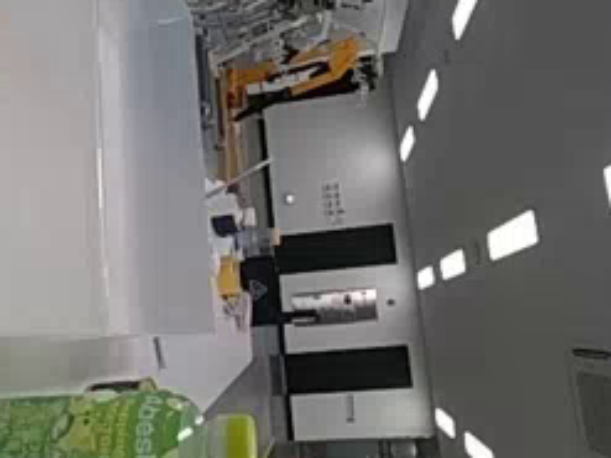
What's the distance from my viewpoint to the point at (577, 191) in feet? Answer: 13.2
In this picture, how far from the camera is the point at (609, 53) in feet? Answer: 11.5
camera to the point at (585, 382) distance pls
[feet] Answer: 13.3
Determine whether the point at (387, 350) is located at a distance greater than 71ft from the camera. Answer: Nope.
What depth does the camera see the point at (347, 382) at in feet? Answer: 30.0
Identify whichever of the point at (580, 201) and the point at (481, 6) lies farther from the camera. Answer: point at (481, 6)
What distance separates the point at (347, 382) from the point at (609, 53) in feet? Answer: 22.3
